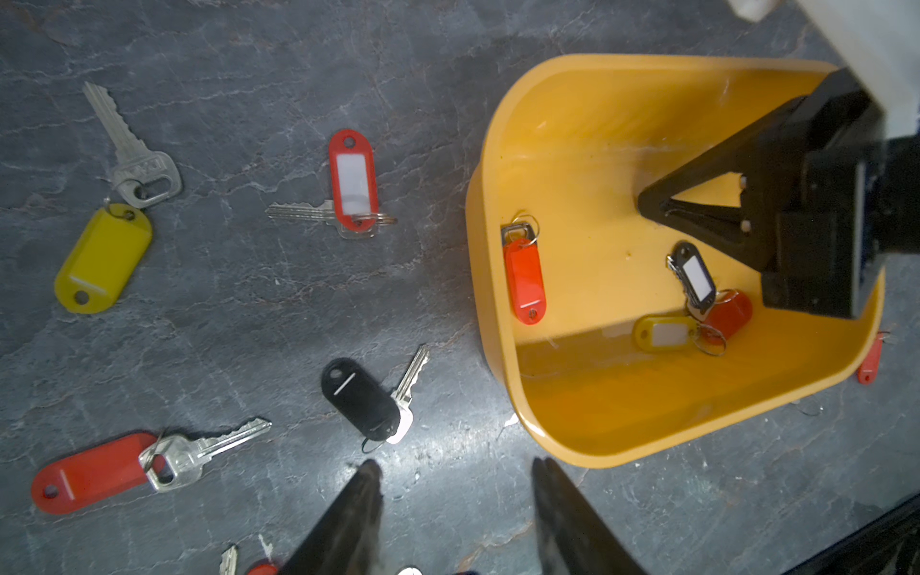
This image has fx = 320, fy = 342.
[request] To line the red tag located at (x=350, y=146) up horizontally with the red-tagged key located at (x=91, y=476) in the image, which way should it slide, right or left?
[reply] left
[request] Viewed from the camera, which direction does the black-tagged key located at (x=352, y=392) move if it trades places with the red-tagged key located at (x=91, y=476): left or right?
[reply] left
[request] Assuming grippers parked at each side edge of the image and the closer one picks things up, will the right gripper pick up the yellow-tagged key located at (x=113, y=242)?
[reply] no
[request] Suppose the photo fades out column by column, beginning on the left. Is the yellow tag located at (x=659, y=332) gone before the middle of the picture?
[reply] no
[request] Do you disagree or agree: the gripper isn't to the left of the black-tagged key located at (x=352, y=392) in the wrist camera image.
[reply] agree
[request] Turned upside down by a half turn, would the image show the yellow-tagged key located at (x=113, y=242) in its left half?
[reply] no
